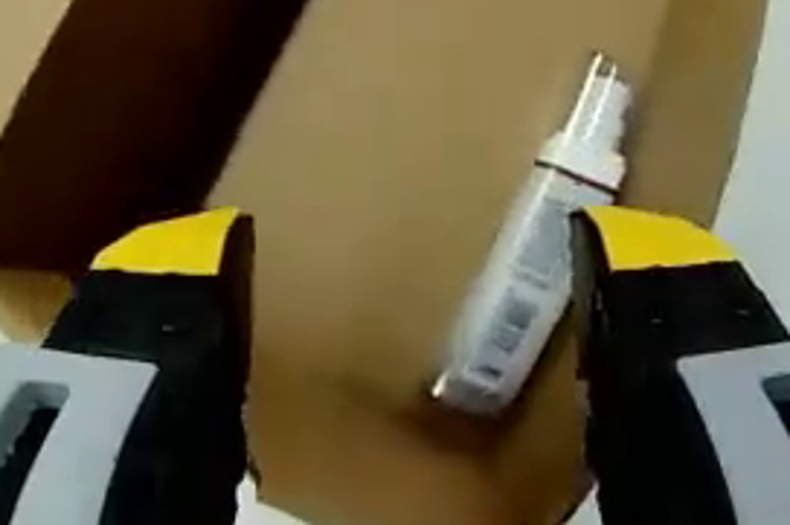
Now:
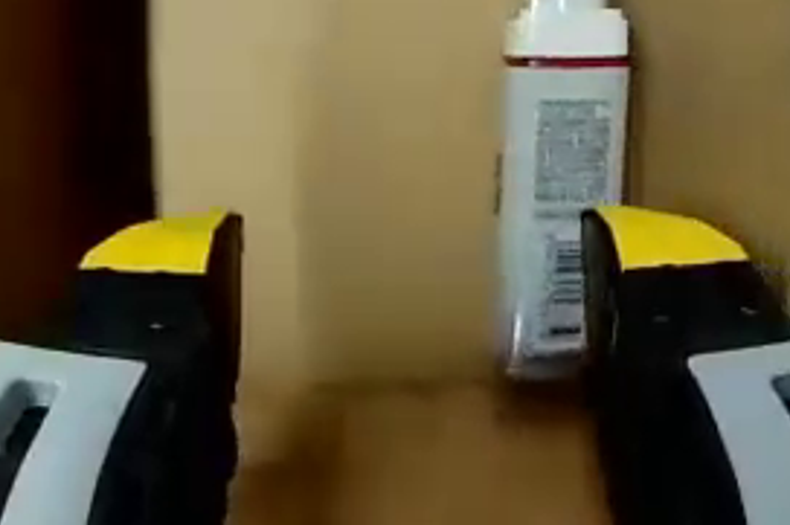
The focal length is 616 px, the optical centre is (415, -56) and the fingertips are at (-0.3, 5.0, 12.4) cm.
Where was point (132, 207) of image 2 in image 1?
[181, 198]
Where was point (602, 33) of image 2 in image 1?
[606, 169]
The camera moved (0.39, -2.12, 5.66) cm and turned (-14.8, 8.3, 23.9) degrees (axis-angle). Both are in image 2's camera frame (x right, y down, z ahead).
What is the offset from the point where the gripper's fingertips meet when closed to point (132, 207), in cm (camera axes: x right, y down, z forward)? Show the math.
In image 1: (181, 198)
Lens distortion: too large to triangulate
Estimated depth ≈ 14.7 cm
Right of the camera ≈ -7.9 cm
Down from the camera ≈ 7.3 cm
From the fingertips = (right, down, depth) - fingertips = (-7.9, 7.3, 14.7) - (-0.3, 5.0, 12.4) = (-7.6, 2.3, 2.3) cm
Is that point where the fingertips would close? no
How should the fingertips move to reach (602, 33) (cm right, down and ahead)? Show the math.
In image 1: (606, 169)
Lens distortion: too large to triangulate
Estimated depth ≈ 13.0 cm
Right of the camera ≈ 4.1 cm
Down from the camera ≈ 2.0 cm
From the fingertips = (right, down, depth) - fingertips = (4.1, 2.0, 13.0) - (-0.3, 5.0, 12.4) = (4.4, -3.0, 0.6) cm
Is that point where the fingertips would close? no
